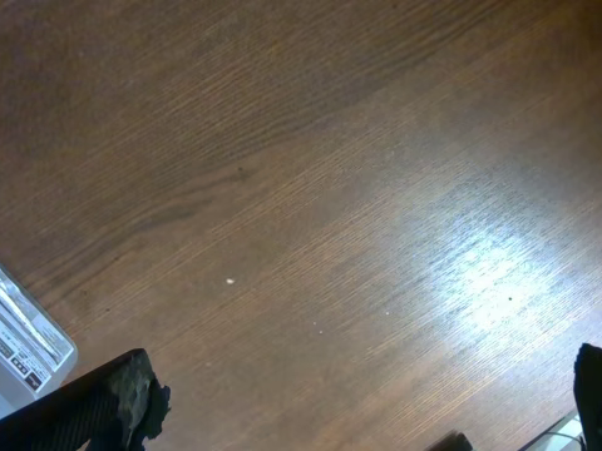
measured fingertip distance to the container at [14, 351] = 252 mm.
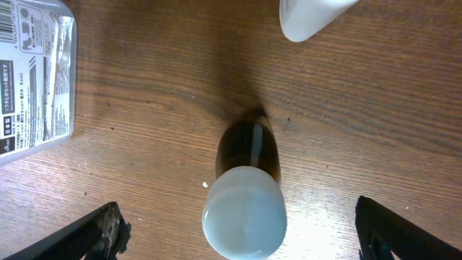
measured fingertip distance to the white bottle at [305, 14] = 93 mm.
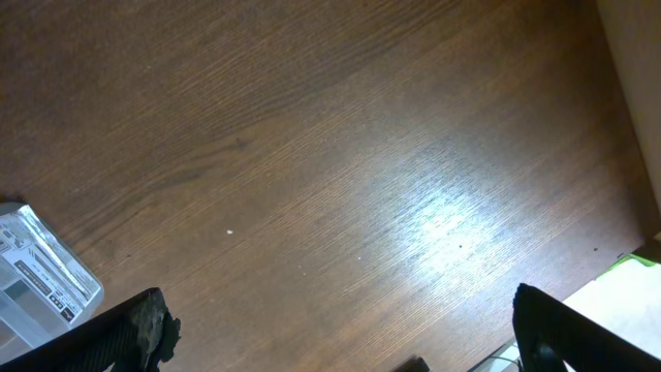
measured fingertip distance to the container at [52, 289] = 252 mm.
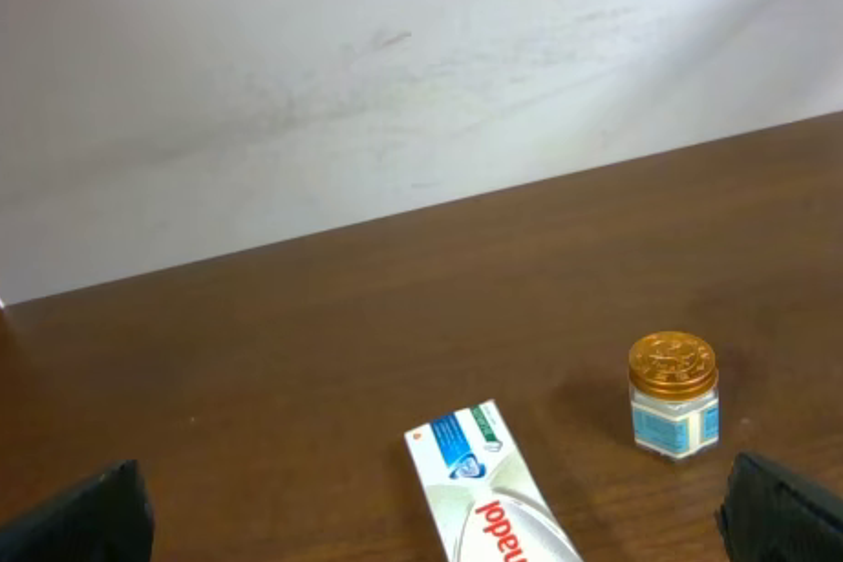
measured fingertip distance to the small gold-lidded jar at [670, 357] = 212 mm.
